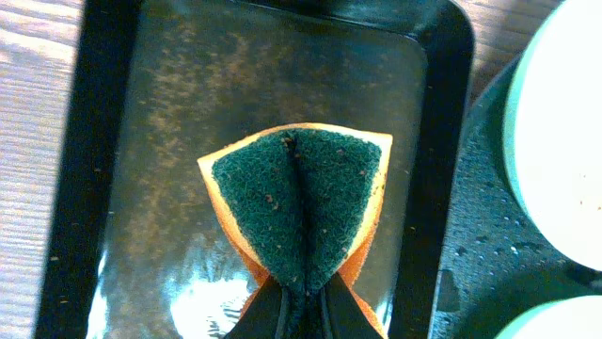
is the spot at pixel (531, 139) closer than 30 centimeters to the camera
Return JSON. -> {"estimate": true}
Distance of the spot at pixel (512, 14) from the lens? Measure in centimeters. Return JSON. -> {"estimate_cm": 20.0}
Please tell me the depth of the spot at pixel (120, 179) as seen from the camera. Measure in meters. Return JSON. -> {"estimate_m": 0.171}
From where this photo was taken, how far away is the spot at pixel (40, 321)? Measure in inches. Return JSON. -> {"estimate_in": 5.3}
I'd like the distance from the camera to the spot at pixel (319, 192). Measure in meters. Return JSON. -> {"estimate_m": 0.084}
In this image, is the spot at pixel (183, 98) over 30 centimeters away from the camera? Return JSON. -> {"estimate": false}
